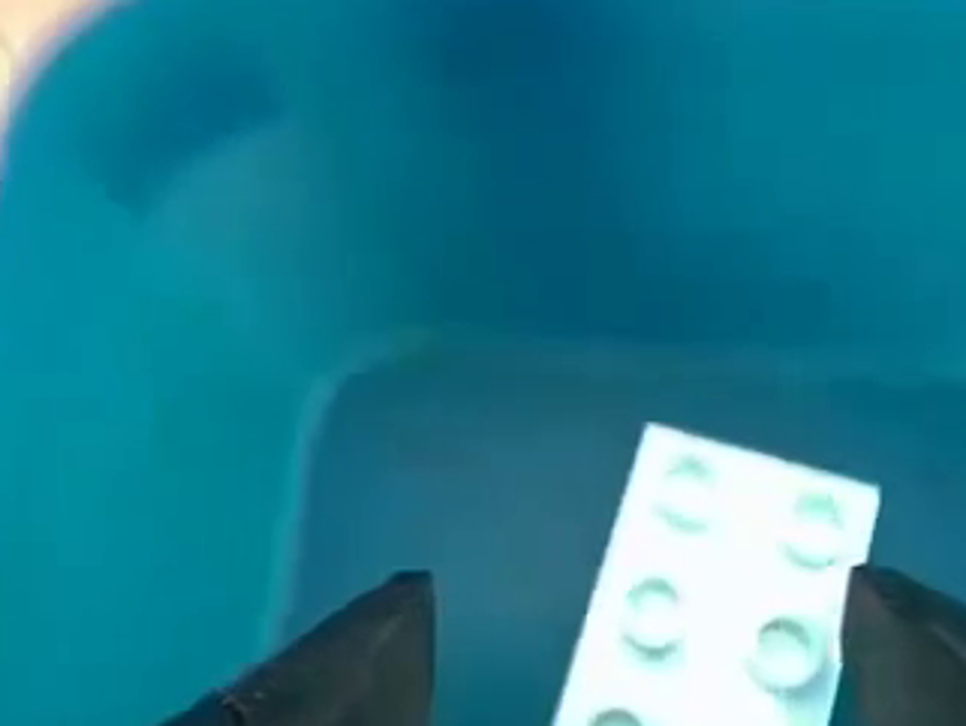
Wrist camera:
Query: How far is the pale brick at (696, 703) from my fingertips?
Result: 1.8 centimetres
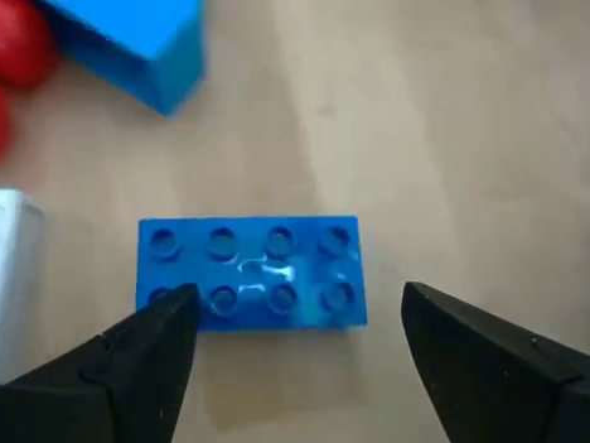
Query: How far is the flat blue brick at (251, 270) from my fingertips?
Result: 1.6 centimetres
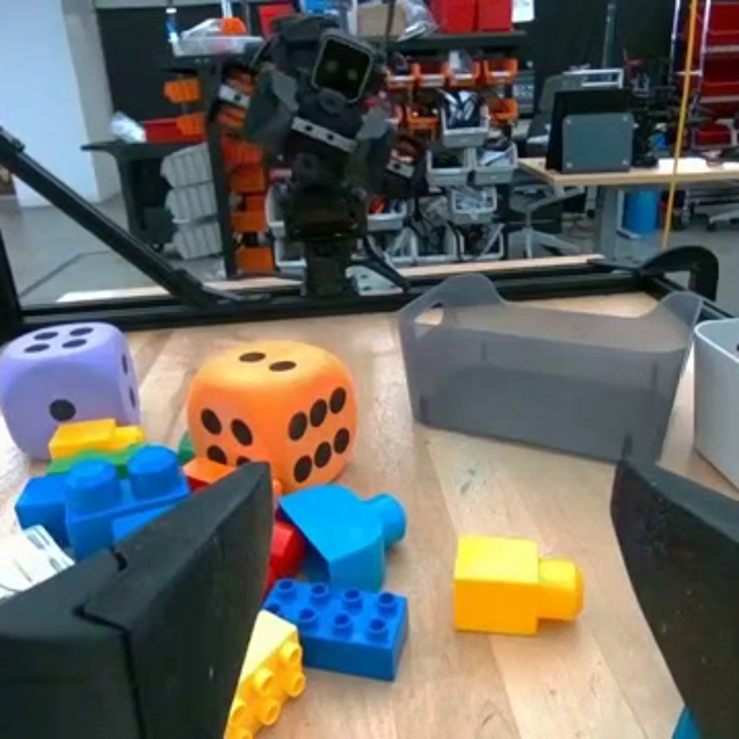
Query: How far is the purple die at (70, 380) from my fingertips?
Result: 40.5 centimetres
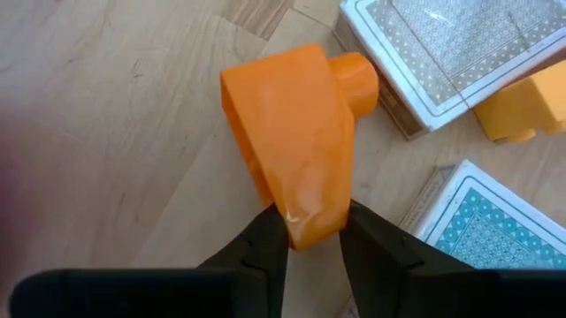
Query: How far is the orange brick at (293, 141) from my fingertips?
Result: 3.0 centimetres
